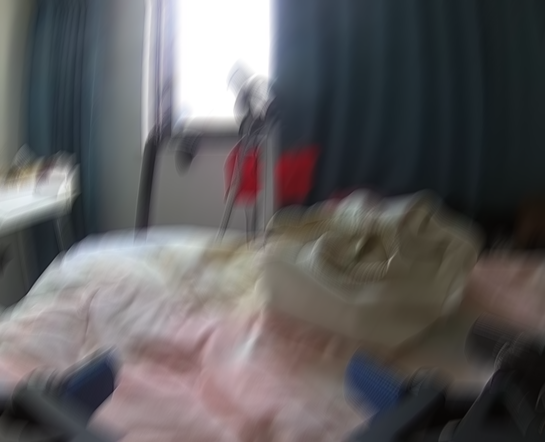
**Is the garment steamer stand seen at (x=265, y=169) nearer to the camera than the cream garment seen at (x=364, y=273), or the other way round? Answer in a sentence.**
The cream garment is nearer.

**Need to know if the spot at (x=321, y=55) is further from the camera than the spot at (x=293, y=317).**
Yes

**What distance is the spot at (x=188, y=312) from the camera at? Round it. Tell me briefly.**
Roughly 0.5 meters from the viewpoint.

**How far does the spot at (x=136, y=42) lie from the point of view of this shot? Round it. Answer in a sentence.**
Its depth is about 1.7 meters.

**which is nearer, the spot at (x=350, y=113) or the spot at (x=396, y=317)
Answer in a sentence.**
The spot at (x=396, y=317) is closest.

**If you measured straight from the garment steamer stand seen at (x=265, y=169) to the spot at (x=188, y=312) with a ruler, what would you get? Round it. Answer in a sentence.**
The distance is about 0.8 meters.

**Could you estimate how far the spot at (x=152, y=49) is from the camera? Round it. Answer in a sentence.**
I'd estimate 1.8 meters.

